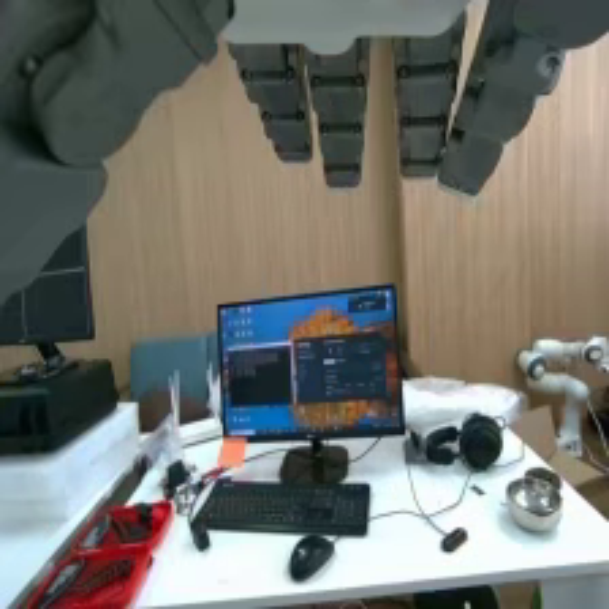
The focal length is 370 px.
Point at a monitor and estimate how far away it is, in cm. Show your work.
Location: (316, 368)
Opposite edges: (224, 392), (400, 380)
Size in the image = √((400 - 224)² + (392 - 380)²) = 176 px
Physical size ≈ 53.2 cm
Depth = focal length · physical size / size in the image = 370 · 53.2 / 176 = 111.8 cm
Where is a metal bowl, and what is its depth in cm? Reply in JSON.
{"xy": [534, 504], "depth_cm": 80.6}
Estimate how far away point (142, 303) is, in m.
2.85
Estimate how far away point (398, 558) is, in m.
0.78
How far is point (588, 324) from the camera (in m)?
2.68
